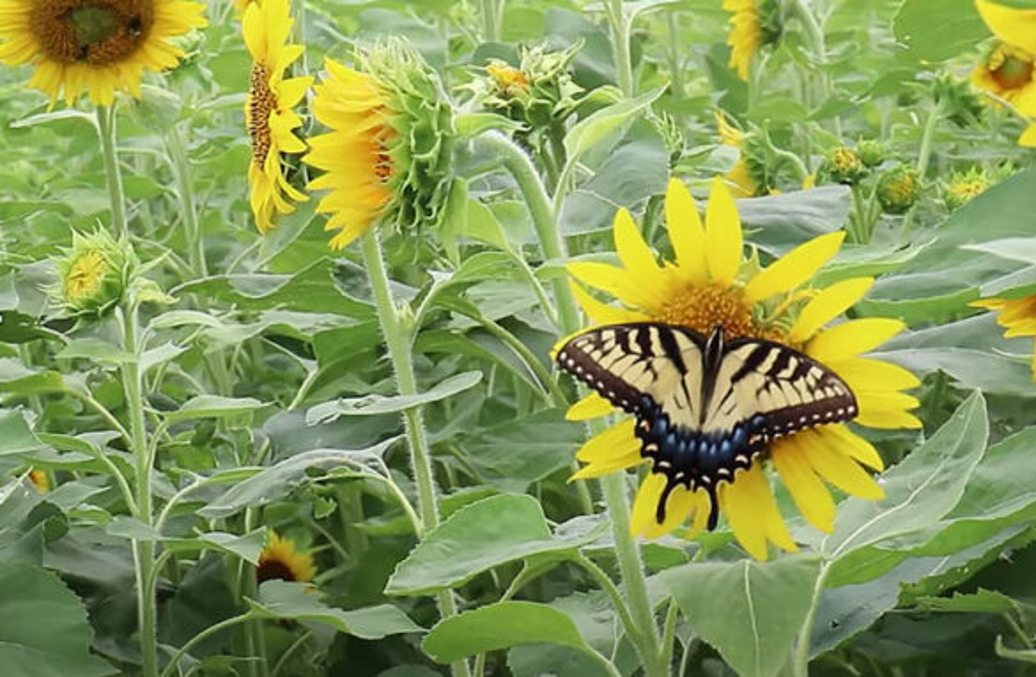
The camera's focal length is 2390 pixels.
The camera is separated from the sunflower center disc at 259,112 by one hundred three centimetres.
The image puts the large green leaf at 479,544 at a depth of eighty-eight centimetres.
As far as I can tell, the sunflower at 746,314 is eighty-five centimetres from the camera.
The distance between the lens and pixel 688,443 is eighty-one centimetres.
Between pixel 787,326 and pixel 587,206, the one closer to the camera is pixel 787,326.
